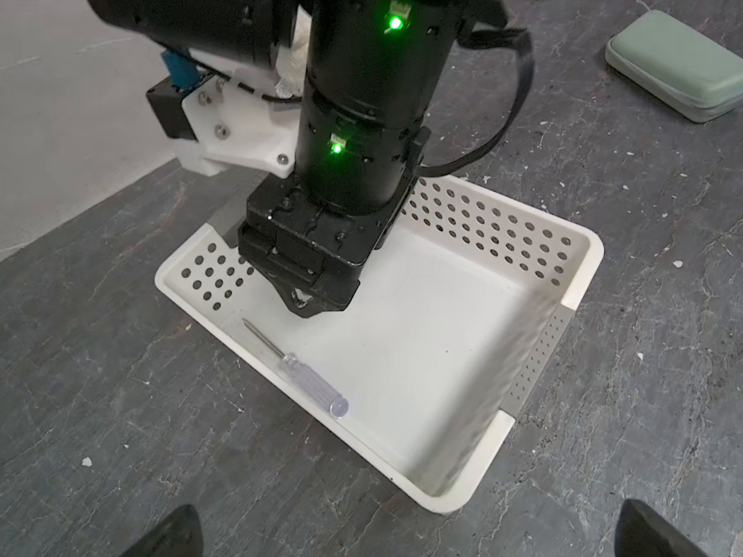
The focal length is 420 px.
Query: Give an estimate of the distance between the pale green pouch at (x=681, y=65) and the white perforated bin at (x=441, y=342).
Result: Approximately 16.0 inches
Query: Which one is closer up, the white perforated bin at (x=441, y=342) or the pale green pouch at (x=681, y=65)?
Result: The white perforated bin
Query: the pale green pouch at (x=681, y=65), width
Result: Approximately 3.4 inches
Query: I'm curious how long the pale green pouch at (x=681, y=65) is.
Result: Approximately 6.2 inches
